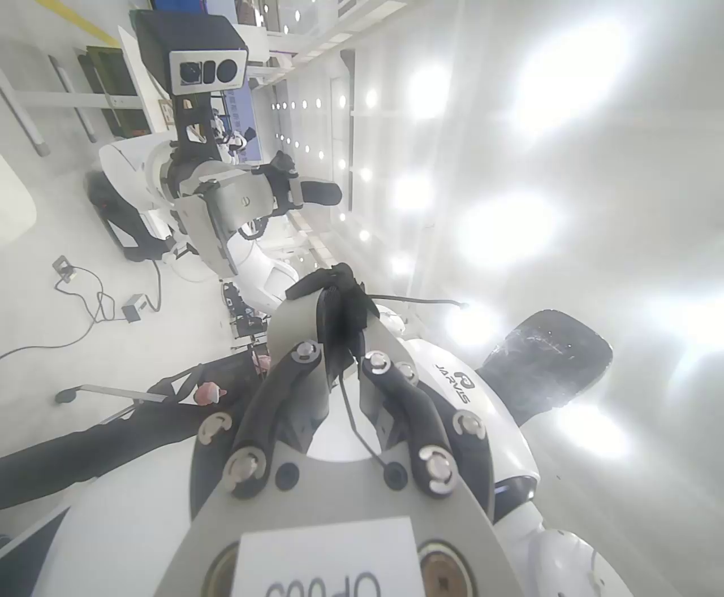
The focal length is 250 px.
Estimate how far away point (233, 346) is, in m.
5.160
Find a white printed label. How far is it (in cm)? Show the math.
Location: (330, 558)
Edge pixels: (236, 556), (417, 556)
Size in the image = 417 - 236 = 181 px
Physical size: about 3.5 cm
Depth = focal length * physical size / size in the image = 250 * 3.5 / 181 = 4.8 cm
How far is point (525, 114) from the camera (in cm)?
310.8
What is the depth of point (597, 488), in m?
3.241
